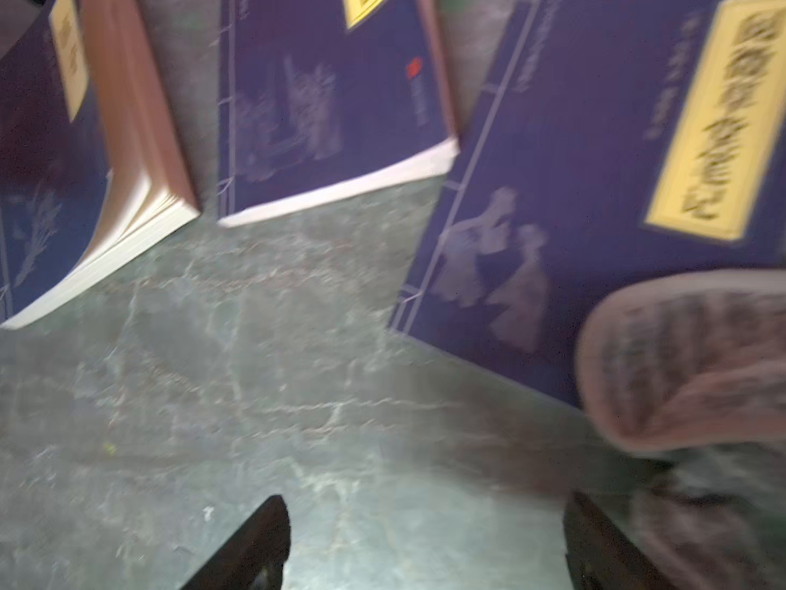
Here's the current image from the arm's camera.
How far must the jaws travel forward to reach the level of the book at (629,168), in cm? 10.6 centimeters.
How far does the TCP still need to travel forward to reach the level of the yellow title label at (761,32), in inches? 4.7 inches.
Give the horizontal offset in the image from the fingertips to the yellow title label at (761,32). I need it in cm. 13.8 centimeters to the right.
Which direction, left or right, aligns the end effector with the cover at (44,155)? Left.
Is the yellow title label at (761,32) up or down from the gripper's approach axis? Up.
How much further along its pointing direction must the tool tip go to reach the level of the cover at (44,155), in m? 0.177 meters.
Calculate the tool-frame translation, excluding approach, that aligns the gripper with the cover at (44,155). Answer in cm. 23.8 centimeters to the left and 7.0 centimeters up.
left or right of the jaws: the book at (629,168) Right.
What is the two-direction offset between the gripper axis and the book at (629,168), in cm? 8.8 centimeters to the right and 7.0 centimeters up.
